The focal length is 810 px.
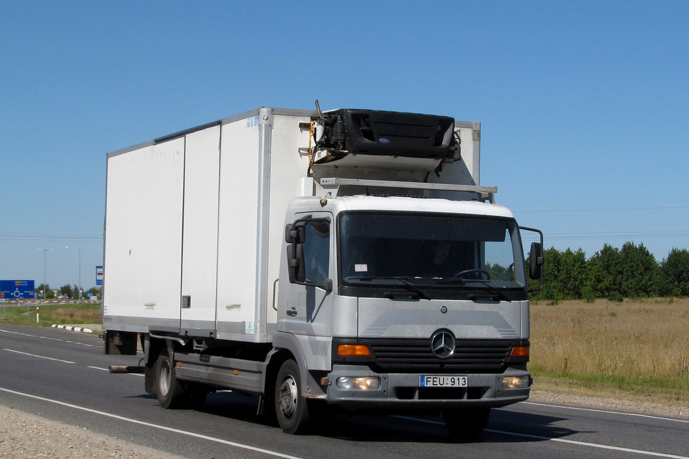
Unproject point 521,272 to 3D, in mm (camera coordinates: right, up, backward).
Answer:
(1975, -486, -9022)

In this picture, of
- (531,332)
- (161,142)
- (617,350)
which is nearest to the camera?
(161,142)

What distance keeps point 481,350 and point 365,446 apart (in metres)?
1.64

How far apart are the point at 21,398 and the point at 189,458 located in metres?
6.85

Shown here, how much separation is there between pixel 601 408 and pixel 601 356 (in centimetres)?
562

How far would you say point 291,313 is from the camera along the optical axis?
9317mm

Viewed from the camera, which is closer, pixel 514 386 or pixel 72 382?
pixel 514 386

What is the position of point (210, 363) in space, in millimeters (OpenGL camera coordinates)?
(-1834, -1842, -11087)

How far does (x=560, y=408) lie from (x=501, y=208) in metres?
5.43

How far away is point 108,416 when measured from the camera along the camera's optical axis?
442 inches

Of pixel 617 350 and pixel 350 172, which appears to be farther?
pixel 617 350

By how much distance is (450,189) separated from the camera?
974 centimetres

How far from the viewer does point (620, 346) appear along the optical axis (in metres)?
20.5

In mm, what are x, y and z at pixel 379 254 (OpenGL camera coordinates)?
(364, -262, -8507)

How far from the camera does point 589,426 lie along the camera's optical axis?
10920mm

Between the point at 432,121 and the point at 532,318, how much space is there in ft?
118

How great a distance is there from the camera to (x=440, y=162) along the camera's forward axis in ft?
33.1

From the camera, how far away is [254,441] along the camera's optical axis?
9093mm

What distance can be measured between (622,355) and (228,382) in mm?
11445

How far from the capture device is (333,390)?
327 inches

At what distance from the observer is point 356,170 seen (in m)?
9.75

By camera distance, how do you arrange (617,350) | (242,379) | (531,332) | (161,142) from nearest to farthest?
(242,379), (161,142), (617,350), (531,332)

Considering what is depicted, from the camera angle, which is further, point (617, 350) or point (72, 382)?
point (617, 350)
